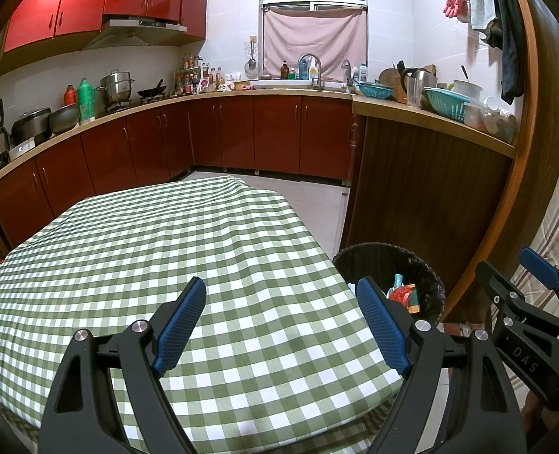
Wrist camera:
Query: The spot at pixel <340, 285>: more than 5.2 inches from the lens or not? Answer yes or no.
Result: Yes
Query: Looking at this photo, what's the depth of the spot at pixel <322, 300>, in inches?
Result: 10.1 inches
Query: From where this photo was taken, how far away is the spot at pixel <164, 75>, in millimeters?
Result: 1815 millimeters
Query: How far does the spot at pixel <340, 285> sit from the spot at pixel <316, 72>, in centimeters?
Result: 221.9 centimeters
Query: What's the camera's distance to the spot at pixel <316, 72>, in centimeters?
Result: 181.9 centimeters
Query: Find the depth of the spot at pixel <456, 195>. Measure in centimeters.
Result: 56.8 centimeters
